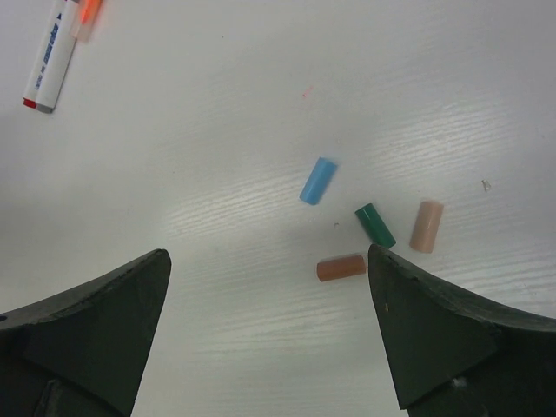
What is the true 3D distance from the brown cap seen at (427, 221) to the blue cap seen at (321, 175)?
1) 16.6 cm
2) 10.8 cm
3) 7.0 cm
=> 3
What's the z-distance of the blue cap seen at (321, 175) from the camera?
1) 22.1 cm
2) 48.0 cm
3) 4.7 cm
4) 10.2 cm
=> 1
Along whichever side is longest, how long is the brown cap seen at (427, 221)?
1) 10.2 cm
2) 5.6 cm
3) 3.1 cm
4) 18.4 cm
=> 3
